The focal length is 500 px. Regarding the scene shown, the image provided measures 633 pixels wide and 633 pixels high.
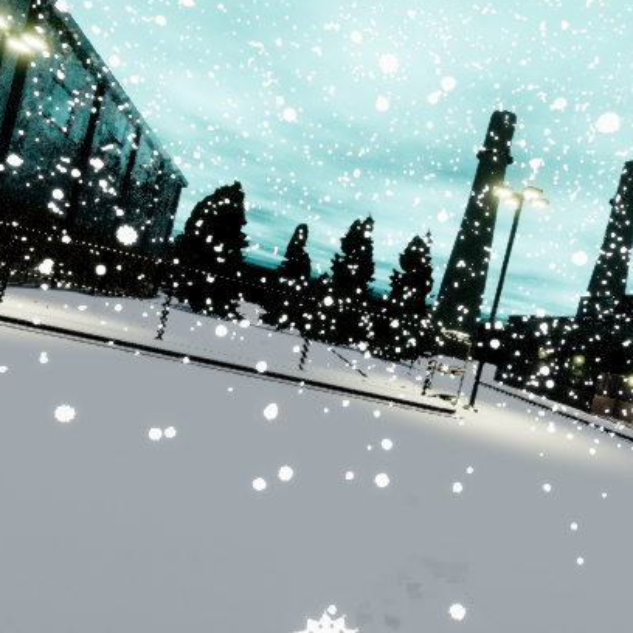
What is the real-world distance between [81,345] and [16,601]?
1381 cm

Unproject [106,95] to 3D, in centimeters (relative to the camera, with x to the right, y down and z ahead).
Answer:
(-1492, -1606, 3990)

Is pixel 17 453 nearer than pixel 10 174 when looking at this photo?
Yes

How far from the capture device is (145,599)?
424 centimetres

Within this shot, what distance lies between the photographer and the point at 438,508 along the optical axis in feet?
25.7

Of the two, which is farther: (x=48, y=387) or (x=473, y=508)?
(x=48, y=387)

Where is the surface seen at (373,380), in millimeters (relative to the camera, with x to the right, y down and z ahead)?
(2808, 3080, 23114)

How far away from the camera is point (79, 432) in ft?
27.1

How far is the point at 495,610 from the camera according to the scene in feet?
16.2

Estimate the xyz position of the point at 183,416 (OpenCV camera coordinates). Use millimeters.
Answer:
(-2592, 2064, 10501)

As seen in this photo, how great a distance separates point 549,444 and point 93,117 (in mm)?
37965

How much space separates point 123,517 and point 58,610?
168 cm

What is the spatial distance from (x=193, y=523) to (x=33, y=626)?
211cm

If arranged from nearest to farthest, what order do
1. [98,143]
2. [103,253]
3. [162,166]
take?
[98,143] < [103,253] < [162,166]

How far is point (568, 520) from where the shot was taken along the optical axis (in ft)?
27.9

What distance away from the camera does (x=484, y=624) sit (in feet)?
15.2

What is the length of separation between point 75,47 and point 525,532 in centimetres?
3764

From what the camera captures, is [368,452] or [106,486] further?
[368,452]

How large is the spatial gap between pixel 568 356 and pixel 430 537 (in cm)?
4043

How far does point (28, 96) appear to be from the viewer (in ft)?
98.8

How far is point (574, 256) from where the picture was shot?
4811 mm

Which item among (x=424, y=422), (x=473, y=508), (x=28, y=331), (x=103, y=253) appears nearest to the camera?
(x=473, y=508)

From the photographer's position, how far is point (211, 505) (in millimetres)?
6377
